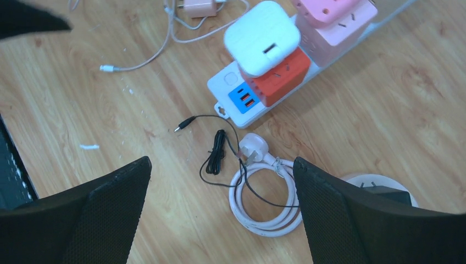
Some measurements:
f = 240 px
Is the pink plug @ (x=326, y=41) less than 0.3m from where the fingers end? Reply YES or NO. YES
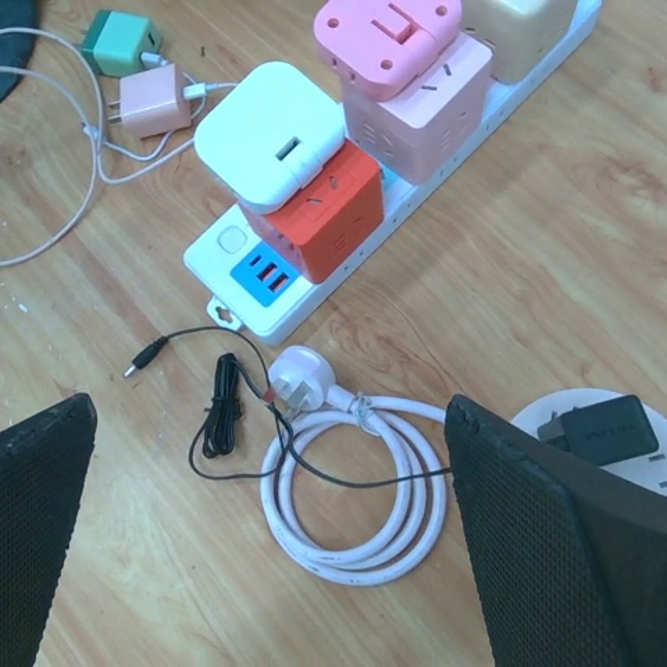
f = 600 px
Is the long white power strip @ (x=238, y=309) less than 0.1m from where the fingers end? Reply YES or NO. NO
